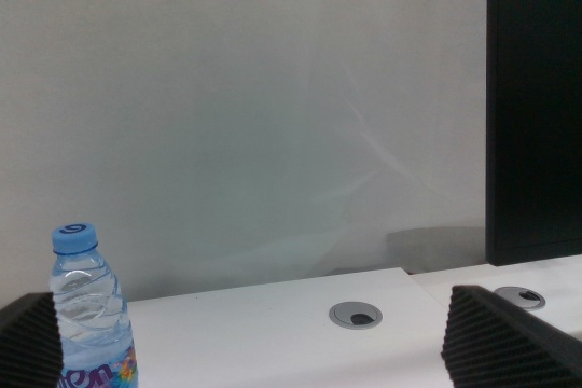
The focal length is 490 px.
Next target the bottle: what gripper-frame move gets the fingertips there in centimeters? 10.8 centimeters to the left, 16.7 centimeters down and 19.5 centimeters forward, relative to the hand.
